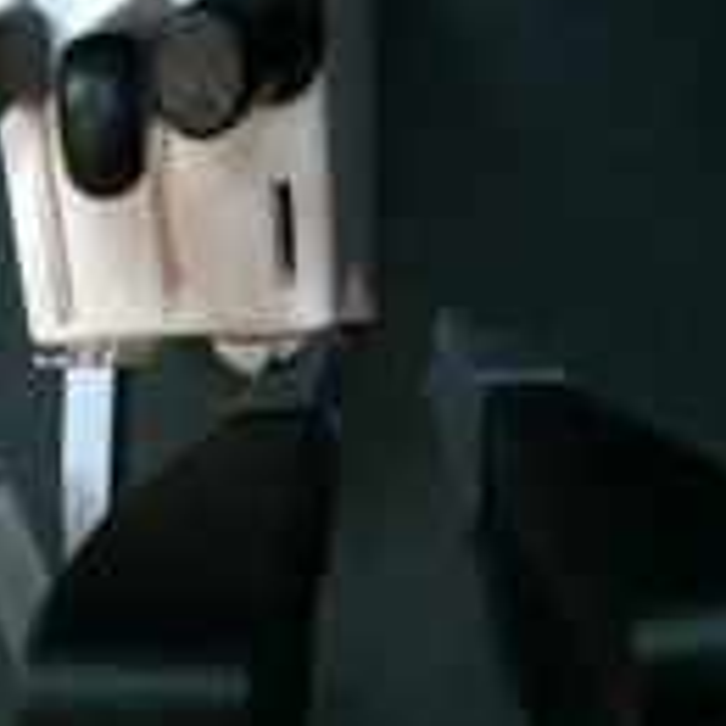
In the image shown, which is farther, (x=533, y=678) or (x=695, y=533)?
(x=533, y=678)

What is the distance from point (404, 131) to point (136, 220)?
13.7cm

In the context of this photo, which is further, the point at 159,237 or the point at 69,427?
the point at 69,427

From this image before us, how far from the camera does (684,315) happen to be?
281 millimetres

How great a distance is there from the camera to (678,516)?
8.4 centimetres

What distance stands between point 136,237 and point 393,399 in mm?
124

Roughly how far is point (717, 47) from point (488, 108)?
0.078 metres

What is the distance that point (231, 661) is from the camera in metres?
0.073

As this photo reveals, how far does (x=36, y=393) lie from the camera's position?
0.301m

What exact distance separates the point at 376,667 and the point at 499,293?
9.7cm

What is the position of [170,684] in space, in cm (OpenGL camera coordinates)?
(-1.6, -1.9, -7.3)

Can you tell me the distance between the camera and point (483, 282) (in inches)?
11.37

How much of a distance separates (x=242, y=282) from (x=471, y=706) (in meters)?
0.142

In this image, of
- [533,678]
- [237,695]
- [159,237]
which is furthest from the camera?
[159,237]

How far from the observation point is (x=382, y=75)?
30.0 cm

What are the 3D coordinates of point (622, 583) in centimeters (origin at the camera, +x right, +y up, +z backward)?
(2.2, -1.4, -7.6)

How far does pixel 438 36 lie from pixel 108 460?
156mm

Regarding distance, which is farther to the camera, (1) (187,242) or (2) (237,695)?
(1) (187,242)

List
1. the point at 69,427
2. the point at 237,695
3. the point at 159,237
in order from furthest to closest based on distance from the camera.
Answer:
the point at 69,427
the point at 159,237
the point at 237,695

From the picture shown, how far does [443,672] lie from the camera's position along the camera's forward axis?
0.906 ft

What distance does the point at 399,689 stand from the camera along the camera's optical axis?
0.277 m

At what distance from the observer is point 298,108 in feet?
0.557

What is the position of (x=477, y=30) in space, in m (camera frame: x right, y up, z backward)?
(0.040, 0.087, -0.299)
